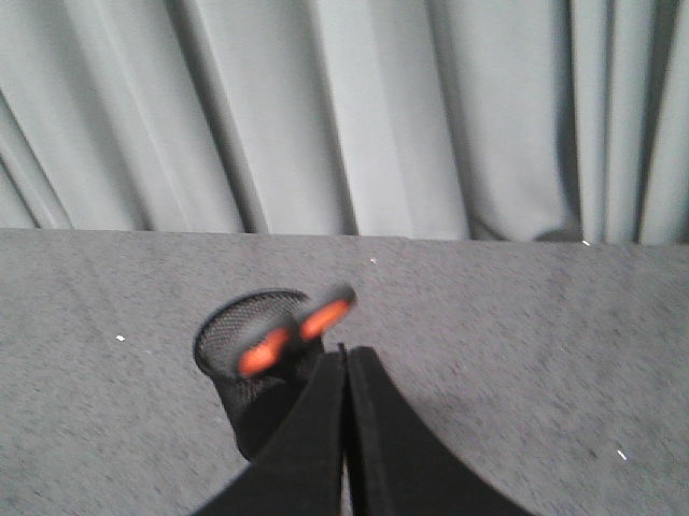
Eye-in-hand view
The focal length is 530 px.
From the camera's viewpoint, the closer of point x=245, y=443 and point x=208, y=190 is point x=245, y=443.
From the viewpoint of this photo, point x=290, y=88 is 0.56 m away.
The distance between the lens and point x=406, y=339 is 0.46 m.
Comparing how far point x=540, y=444 and point x=534, y=27 are from the camera, the farther is point x=534, y=27.
Point x=58, y=92 lies at roughly 0.64 m from the camera.
The actual distance between point x=290, y=88 and point x=540, y=444 is close to 0.41 m.
The straight-line distance between point x=406, y=339 and point x=208, y=190 is 0.34 m.
The distance separating point x=245, y=443 and point x=534, y=27 is roughly 0.43 m.
